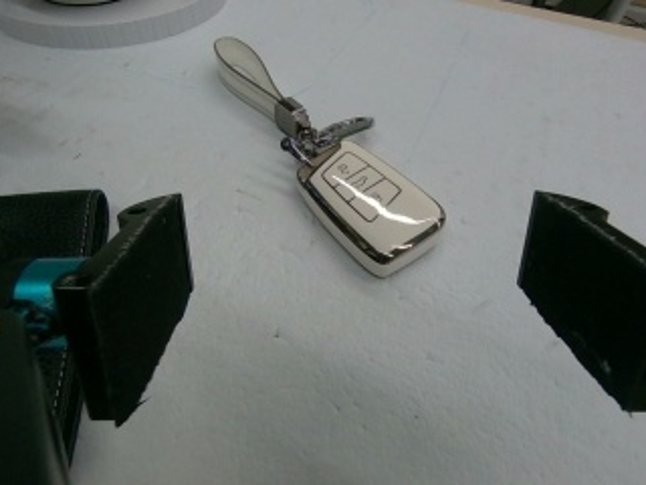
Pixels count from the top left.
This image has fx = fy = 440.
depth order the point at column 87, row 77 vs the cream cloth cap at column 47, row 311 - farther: can't see any cream cloth cap
